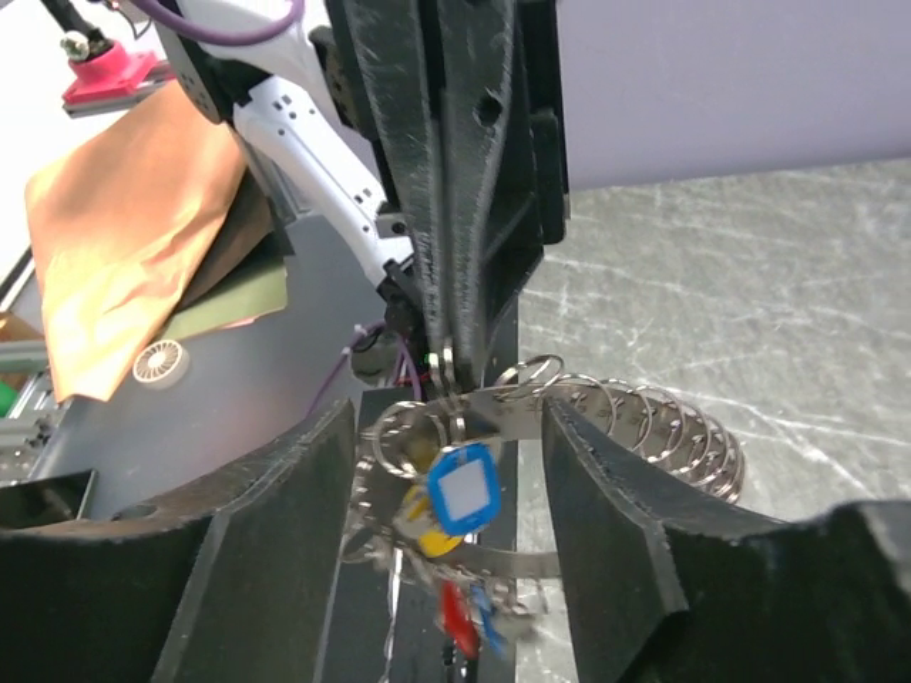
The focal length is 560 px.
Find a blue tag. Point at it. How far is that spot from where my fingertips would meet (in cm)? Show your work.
Where the fingertips would meet: at (445, 408), depth ≈ 14.9 cm
Blue tag: at (463, 483), depth ≈ 15.7 cm
Ahead = object depth - fingertip depth = 15.7 - 14.9 = 0.8 cm
Right of the fingertips ≈ 0.5 cm
Down from the fingertips ≈ 2.2 cm
Total distance = √(ahead² + right² + down²) = √(0.8² + 0.5² + 2.2²) = 2.4 cm
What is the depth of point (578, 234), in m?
0.704
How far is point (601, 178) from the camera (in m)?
0.775
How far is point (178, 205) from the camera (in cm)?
78.0
